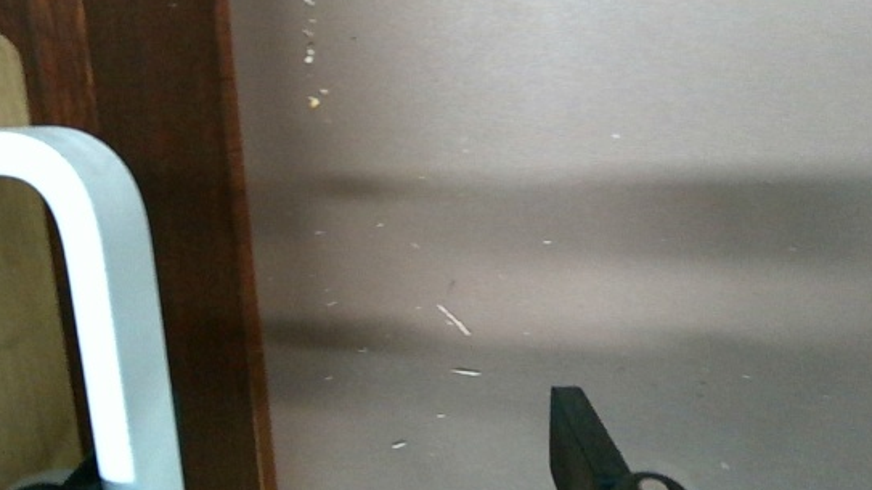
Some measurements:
> Gripper-to-white bar handle @ (101, 310) alignment offset, please.
1: right by 39 mm and down by 45 mm
2: left by 39 mm and up by 45 mm
3: right by 39 mm and up by 45 mm
4: left by 39 mm and down by 45 mm
2
